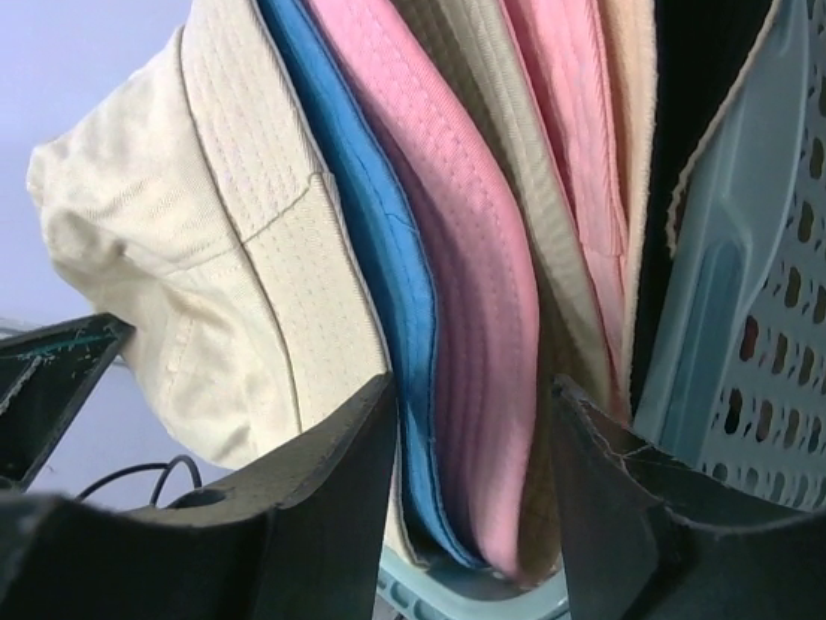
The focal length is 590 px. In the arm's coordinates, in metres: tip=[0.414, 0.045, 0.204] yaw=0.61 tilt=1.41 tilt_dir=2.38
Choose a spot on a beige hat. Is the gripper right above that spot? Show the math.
Beige hat: at (187, 202)
Spot straight below the gripper: (470, 393)
Offset right in the picture: about -0.049 m
Offset up in the picture: about 0.056 m
Picture right, in the arm's axes = (cos(yaw), sin(yaw)) = (cos(0.61), sin(0.61)) = (0.820, 0.573)
Picture up, in the arm's axes = (-sin(yaw), cos(yaw)) = (-0.573, 0.820)
Move = offset right * picture right + offset up * picture up = -0.049 * (0.820, 0.573) + 0.056 * (-0.573, 0.820) = (-0.072, 0.018) m
New position = tip + move = (0.414, 0.045) + (-0.072, 0.018) = (0.342, 0.063) m
Distance to move = sqrt((-0.072)^2 + 0.018^2) = 0.074 m
Lined up (within 0.02 m)? 0.074 >= 0.02, so no
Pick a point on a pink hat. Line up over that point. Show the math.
Pink hat: at (463, 205)
Spot straight below the gripper: (470, 393)
Offset right in the picture: about 0.023 m
Offset up in the picture: about 0.035 m
Picture right, in the arm's axes = (cos(yaw), sin(yaw)) = (cos(0.61), sin(0.61)) = (0.820, 0.573)
Picture up, in the arm's axes = (-sin(yaw), cos(yaw)) = (-0.573, 0.820)
Move = offset right * picture right + offset up * picture up = 0.023 * (0.820, 0.573) + 0.035 * (-0.573, 0.820) = (-0.001, 0.042) m
New position = tip + move = (0.414, 0.045) + (-0.001, 0.042) = (0.413, 0.087) m
Distance to move = sqrt((-0.001)^2 + 0.042^2) = 0.042 m
Lined up to begin with (within 0.02 m)? 0.042 >= 0.02, so no
